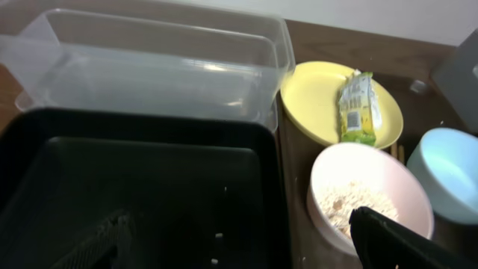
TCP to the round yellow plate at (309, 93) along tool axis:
30.7 centimeters.
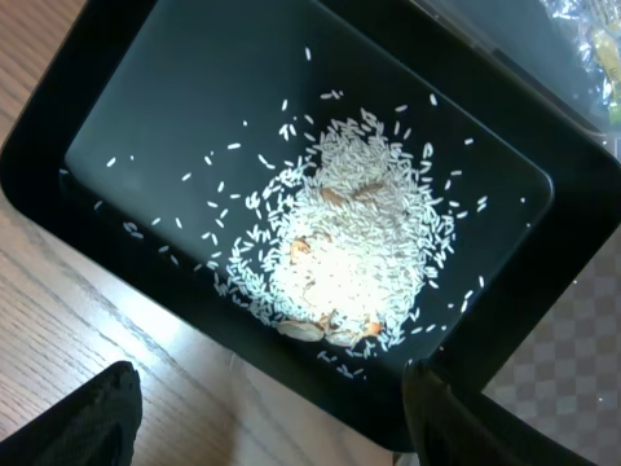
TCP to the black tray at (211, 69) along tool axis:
17.9 centimeters.
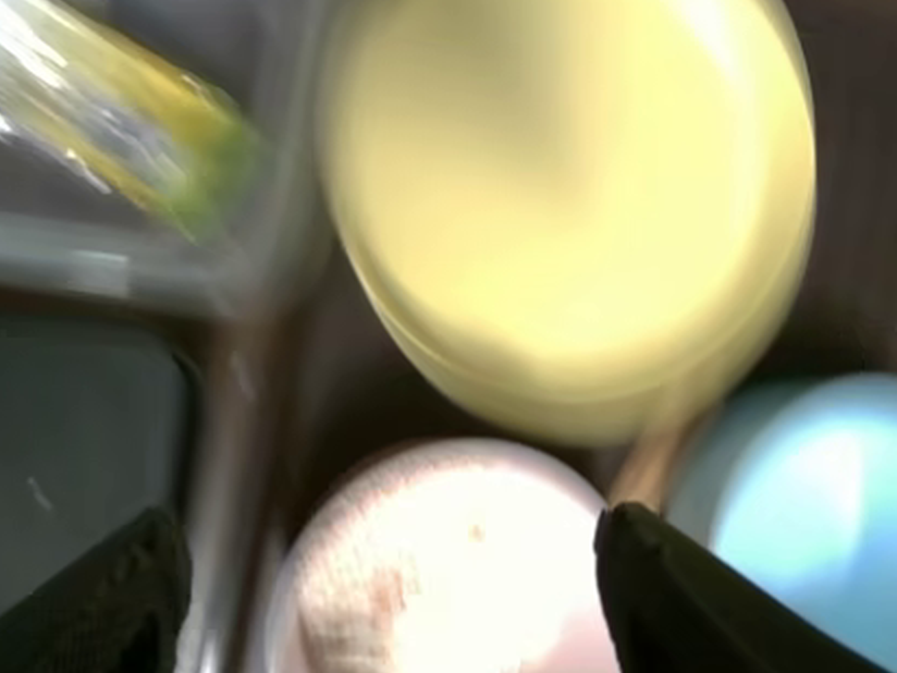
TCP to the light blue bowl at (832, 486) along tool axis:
15.8 centimeters.
